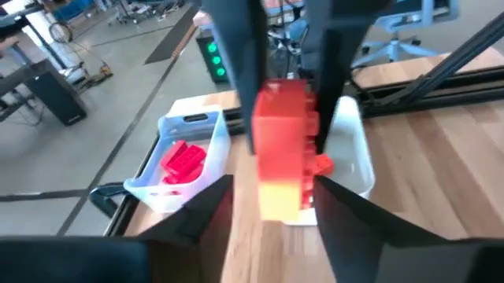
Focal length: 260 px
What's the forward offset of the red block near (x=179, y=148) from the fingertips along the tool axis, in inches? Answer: 14.9 in
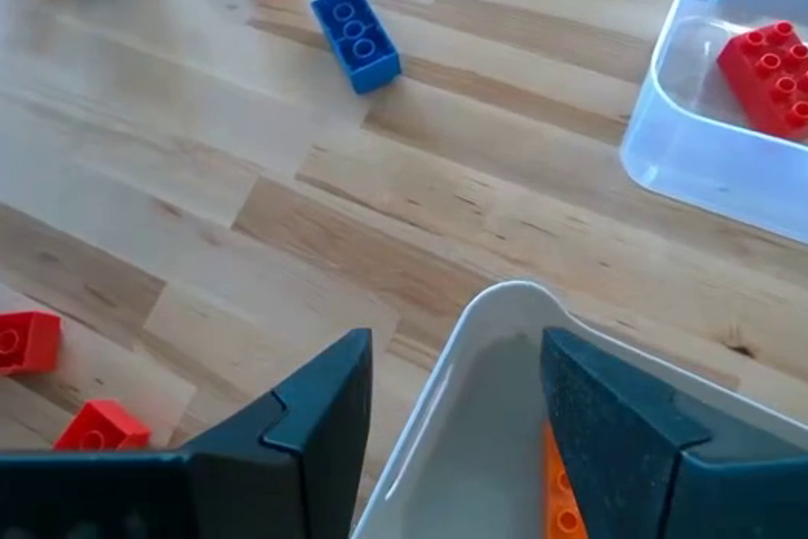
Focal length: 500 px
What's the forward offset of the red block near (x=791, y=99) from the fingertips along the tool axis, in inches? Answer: 7.1 in
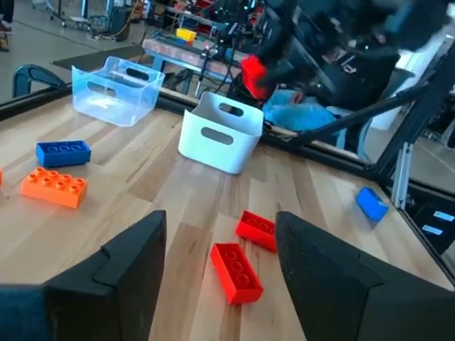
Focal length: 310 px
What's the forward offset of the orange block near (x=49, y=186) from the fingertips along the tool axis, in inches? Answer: 8.8 in
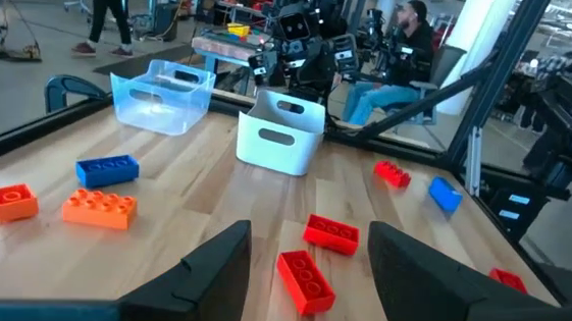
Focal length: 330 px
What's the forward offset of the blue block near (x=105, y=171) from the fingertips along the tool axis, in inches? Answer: 10.9 in
